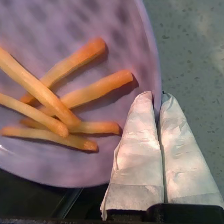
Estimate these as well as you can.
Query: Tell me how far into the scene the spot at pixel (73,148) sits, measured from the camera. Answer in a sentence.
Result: Measured from the camera, the spot at pixel (73,148) is 21.3 cm away.
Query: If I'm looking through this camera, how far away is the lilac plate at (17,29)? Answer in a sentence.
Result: The lilac plate at (17,29) sits 17.8 cm from the camera.
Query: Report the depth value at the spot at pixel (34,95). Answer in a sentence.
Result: The camera sees the spot at pixel (34,95) at a depth of 18.4 cm.
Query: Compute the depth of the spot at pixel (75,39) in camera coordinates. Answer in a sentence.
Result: The spot at pixel (75,39) has a depth from the camera of 16.8 cm.
